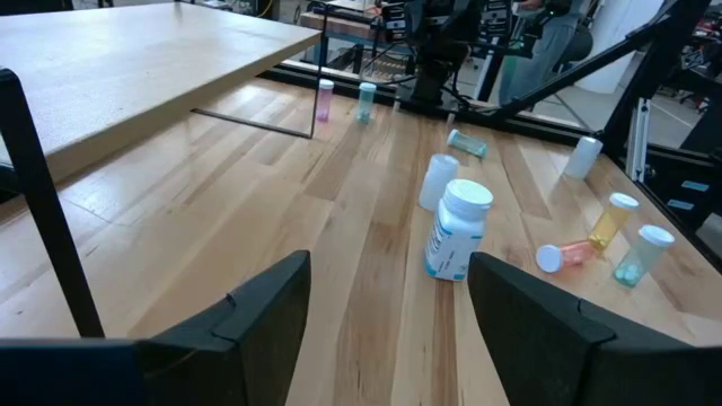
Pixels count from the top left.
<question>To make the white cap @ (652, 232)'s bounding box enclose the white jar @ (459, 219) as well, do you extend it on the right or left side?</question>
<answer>Left</answer>
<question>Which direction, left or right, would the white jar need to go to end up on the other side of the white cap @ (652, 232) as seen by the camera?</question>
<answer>Right</answer>
